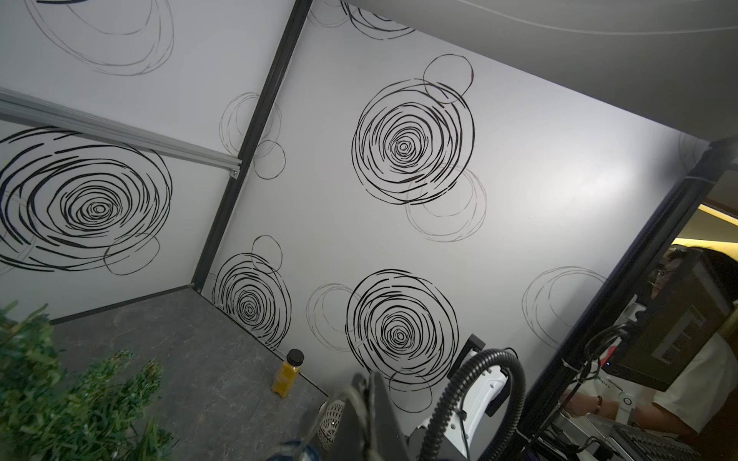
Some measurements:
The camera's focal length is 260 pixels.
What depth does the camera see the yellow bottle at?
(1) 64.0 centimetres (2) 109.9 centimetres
(1)
